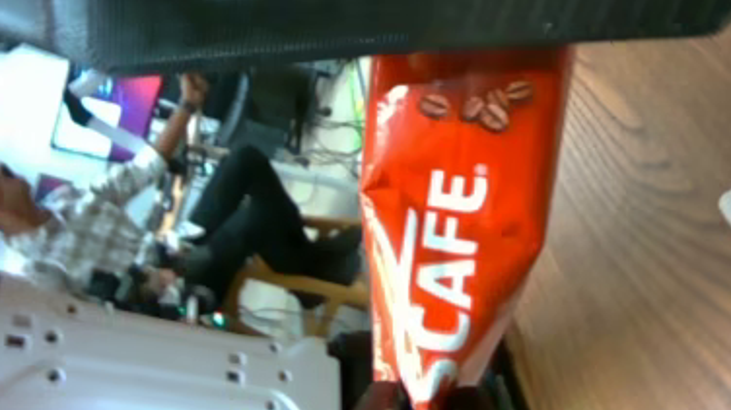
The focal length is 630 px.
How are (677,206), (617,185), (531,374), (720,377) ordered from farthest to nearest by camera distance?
(531,374), (617,185), (677,206), (720,377)

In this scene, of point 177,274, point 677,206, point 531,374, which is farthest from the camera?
point 177,274

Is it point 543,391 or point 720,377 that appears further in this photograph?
point 543,391

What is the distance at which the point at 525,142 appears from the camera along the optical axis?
3.33 inches

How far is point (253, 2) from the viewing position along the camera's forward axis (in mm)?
72

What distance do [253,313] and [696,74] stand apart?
204.6 cm

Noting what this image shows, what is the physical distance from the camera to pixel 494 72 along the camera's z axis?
0.278 ft

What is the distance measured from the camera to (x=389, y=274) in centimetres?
8.6

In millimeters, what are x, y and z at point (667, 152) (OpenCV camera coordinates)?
(201, -35, 398)

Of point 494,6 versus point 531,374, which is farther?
point 531,374

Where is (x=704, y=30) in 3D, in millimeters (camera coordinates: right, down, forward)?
(40, -21, 70)

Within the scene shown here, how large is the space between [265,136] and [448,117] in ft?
12.915

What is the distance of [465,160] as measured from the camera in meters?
0.085

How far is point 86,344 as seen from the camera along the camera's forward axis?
1.075 feet

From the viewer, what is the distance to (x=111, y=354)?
332 millimetres

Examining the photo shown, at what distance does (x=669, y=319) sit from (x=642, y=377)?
0.135ft

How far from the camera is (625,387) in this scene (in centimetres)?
39.0

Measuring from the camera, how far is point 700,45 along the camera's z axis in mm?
392

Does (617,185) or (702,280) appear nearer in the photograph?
(702,280)

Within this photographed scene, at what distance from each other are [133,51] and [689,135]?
15.34 inches

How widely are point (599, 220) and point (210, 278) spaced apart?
181.5 centimetres

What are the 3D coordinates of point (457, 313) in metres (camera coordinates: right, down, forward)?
(0.012, 0.014, 0.084)
